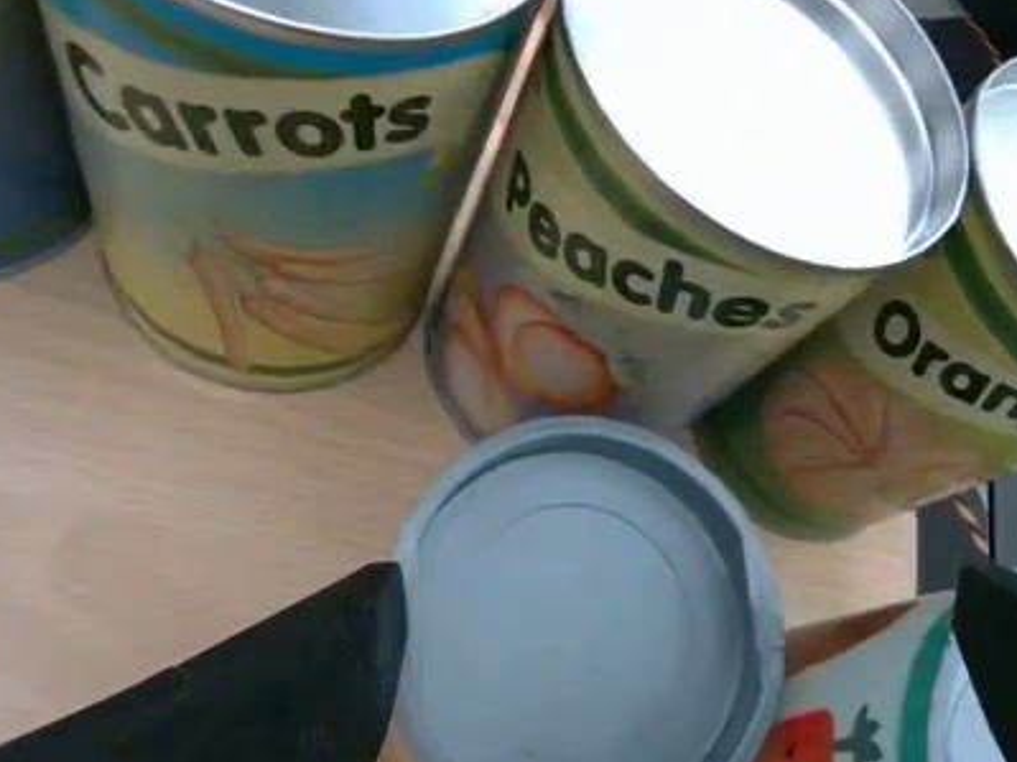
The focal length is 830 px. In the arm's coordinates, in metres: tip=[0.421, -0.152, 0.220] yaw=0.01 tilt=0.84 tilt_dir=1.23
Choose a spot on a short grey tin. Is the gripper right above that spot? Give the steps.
Short grey tin: pixel (582, 612)
Going straight down, the gripper lands at: (626, 627)
Gap right in the picture ≈ -0.008 m
Gap up in the picture ≈ 0.002 m
Picture right, in the arm's axes = (cos(yaw), sin(yaw)) = (cos(0.01), sin(0.01)) = (1.000, 0.010)
Picture up, in the arm's axes = (-sin(yaw), cos(yaw)) = (-0.010, 1.000)
Move = gap right · picture right + gap up · picture up = -0.008 · (1.000, 0.010) + 0.002 · (-0.010, 1.000) = (-0.008, 0.002) m
Target = tip + move = (0.421, -0.152) + (-0.008, 0.002) = (0.413, -0.150) m
Distance to move = √((-0.008)² + 0.002²) = 0.008 m
Lined up (within 0.02 m)? 0.008 < 0.02, so yes
